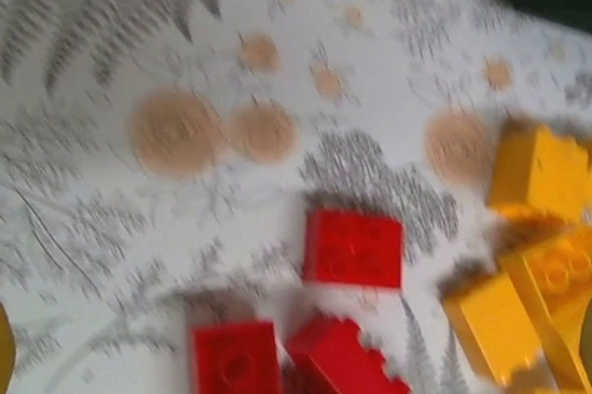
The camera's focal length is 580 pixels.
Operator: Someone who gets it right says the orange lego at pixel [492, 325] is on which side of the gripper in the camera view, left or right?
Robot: right
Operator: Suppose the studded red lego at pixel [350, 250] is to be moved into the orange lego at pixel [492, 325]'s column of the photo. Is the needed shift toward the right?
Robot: yes
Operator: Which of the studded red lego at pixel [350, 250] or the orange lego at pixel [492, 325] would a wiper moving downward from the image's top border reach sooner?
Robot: the studded red lego
